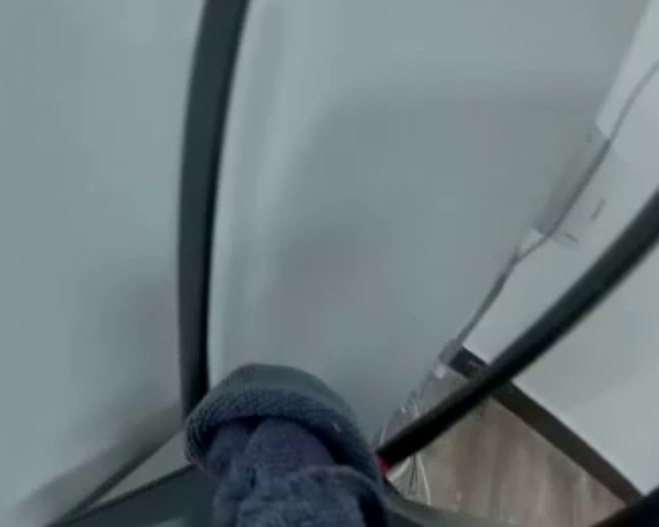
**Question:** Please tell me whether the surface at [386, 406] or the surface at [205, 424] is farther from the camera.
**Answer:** Of the surface at [386, 406] and the surface at [205, 424], the one with the larger depth is the surface at [386, 406].

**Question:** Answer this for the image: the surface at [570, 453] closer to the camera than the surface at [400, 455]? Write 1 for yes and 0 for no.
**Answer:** 0

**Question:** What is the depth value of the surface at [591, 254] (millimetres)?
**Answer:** Looking through the camera, the surface at [591, 254] is about 652mm away.

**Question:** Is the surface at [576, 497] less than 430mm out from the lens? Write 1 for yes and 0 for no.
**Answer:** 0

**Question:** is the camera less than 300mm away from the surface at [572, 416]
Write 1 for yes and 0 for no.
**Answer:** 0

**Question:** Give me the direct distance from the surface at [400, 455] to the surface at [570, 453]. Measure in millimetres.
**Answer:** The estimated distance from the surface at [570, 453] to the surface at [400, 455] is 1055mm.

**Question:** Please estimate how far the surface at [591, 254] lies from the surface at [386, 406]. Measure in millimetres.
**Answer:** The real-world distance between the surface at [591, 254] and the surface at [386, 406] is approximately 834mm.

